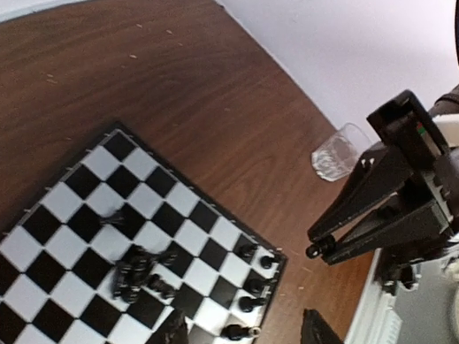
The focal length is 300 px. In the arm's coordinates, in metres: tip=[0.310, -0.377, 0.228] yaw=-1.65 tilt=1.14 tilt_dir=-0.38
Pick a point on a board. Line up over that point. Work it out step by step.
Board: pixel (141, 223)
Where the gripper would land: (127, 334)
Gap right in the picture ≈ -0.003 m
Gap up in the picture ≈ 0.114 m
Picture right, in the arm's axes = (cos(yaw), sin(yaw)) = (cos(-1.65), sin(-1.65)) = (-0.079, -0.997)
Picture up, in the arm's axes = (-sin(yaw), cos(yaw)) = (0.997, -0.079)
Move = gap right · picture right + gap up · picture up = -0.003 · (-0.079, -0.997) + 0.114 · (0.997, -0.079) = (0.114, -0.006) m
Goal = tip + move = (0.310, -0.377) + (0.114, -0.006) = (0.424, -0.383) m
Distance to move = √(0.114² + (-0.006)²) = 0.114 m
Lined up before moving (within 0.02 m)? 0.114 ≥ 0.02, so no
